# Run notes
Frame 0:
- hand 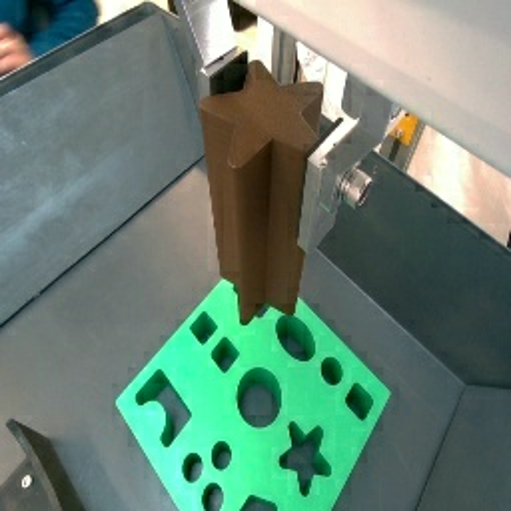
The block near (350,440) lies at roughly 34 cm from the camera.
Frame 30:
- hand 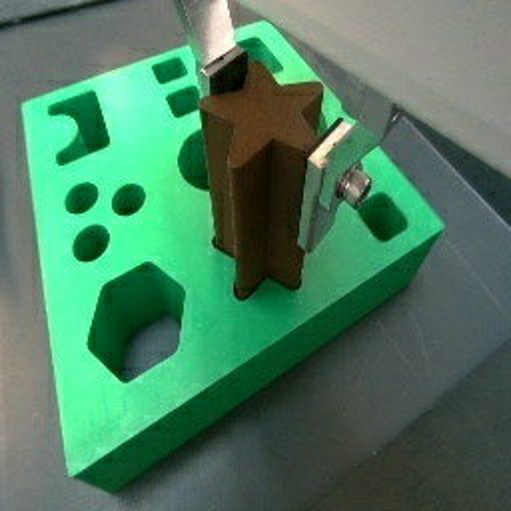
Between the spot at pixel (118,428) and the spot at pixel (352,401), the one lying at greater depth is the spot at pixel (352,401).
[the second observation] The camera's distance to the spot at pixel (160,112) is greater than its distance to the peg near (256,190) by 11 cm.
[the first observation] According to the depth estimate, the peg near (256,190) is 12 cm from the camera.
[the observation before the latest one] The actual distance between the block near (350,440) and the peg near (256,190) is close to 30 cm.
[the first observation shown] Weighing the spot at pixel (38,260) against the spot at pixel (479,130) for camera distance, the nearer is the spot at pixel (479,130).
